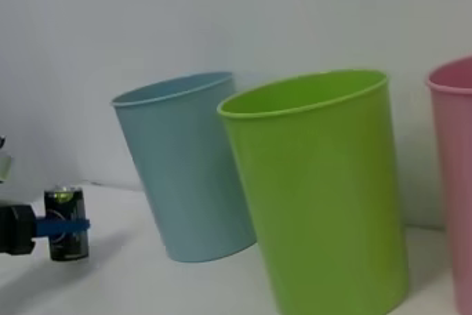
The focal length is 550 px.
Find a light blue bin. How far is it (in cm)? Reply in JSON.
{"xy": [189, 166], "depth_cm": 65.4}
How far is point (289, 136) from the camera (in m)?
0.442
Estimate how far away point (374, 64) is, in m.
0.596
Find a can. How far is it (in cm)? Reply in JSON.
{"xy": [68, 249], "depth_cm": 77.5}
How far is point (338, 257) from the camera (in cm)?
49.4
